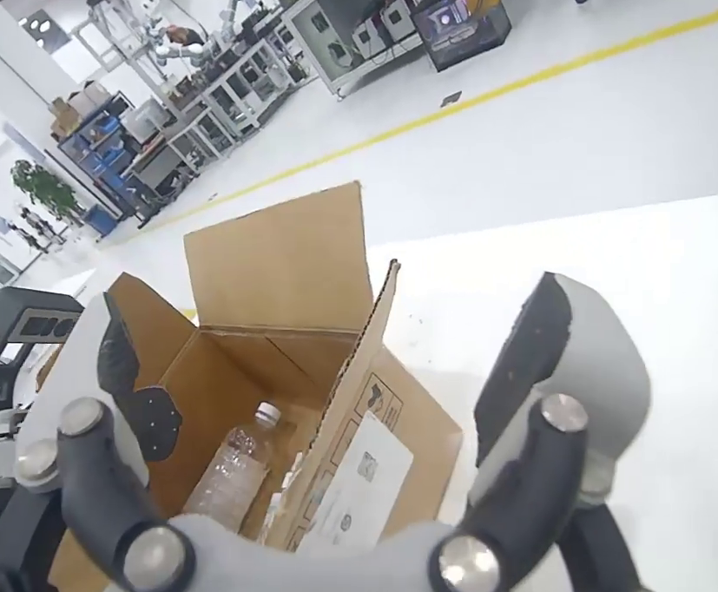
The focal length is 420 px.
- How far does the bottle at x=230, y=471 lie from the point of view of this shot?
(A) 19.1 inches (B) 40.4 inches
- A
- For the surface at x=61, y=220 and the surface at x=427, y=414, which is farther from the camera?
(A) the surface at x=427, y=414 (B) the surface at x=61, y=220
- B
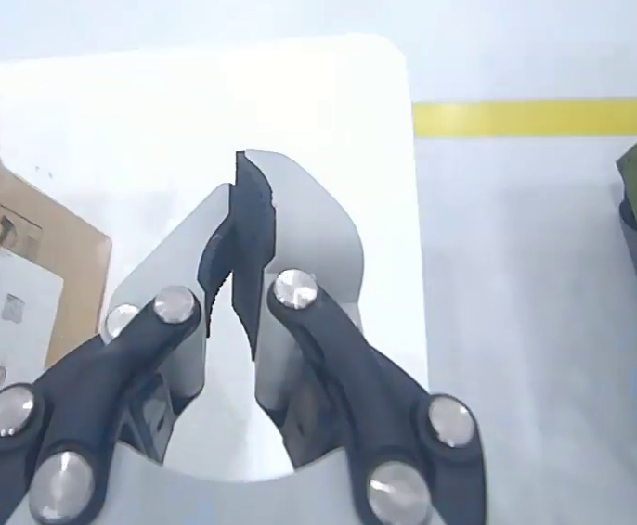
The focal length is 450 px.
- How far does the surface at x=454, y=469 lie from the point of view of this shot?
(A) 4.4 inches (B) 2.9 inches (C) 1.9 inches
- B
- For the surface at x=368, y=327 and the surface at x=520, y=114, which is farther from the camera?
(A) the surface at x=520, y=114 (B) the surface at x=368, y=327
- A
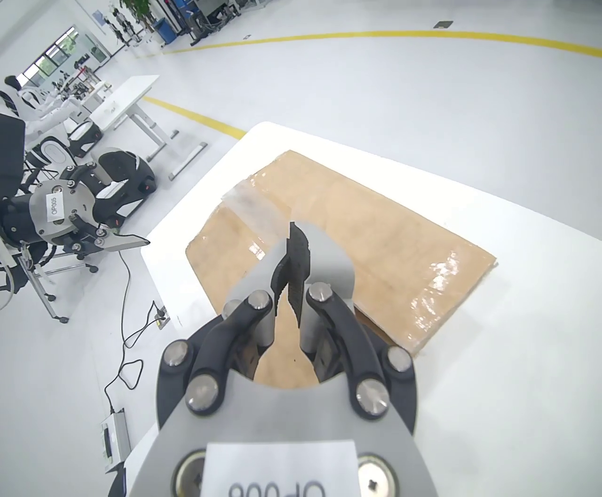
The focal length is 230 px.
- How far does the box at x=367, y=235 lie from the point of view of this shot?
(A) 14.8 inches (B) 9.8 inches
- B
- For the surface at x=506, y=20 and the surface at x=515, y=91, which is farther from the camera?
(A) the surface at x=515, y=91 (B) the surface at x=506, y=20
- B
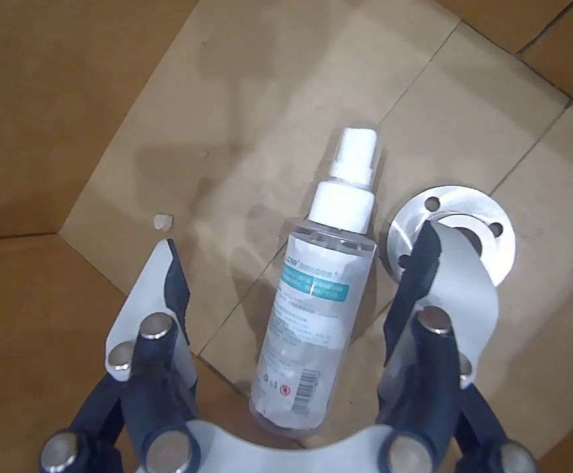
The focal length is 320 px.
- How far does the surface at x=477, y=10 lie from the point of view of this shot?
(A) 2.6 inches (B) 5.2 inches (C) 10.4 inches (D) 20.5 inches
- B
